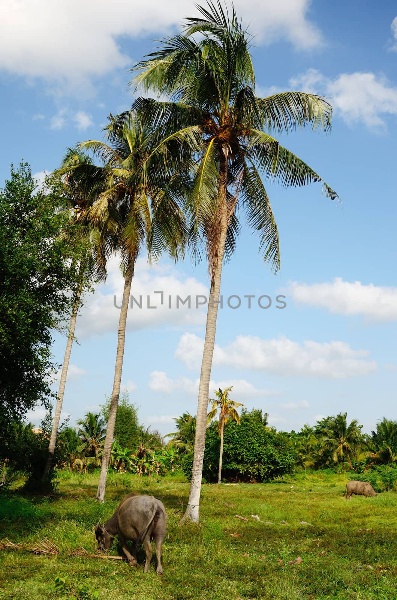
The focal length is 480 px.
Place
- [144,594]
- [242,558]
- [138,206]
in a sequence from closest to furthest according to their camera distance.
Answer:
1. [144,594]
2. [242,558]
3. [138,206]

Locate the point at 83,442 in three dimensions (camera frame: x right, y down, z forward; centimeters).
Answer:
(-1005, 1250, 4209)

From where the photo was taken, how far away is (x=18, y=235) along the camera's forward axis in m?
13.8

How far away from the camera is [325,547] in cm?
1147

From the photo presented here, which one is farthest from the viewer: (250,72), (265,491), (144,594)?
(265,491)

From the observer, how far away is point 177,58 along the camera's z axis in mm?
15867

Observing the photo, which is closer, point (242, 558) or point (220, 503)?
point (242, 558)

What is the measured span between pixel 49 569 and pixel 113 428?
35.0ft

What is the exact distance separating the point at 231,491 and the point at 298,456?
66.8ft

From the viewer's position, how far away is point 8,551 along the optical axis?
1002cm

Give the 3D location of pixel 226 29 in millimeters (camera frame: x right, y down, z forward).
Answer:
(917, -8691, 15461)

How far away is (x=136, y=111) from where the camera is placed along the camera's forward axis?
1744 centimetres

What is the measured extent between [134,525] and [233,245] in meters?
11.6

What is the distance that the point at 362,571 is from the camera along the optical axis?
9.16 m

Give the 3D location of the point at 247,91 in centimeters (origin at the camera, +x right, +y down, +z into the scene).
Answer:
(160, -674, 1552)

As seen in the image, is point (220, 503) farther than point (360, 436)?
No

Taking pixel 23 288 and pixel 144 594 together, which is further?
pixel 23 288

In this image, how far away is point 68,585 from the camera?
6188mm

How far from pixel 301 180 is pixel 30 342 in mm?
10462

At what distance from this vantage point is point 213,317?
15.5m

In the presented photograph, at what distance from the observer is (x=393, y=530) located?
44.8 feet

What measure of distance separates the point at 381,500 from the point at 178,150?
666 inches

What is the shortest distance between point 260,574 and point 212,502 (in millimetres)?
11784
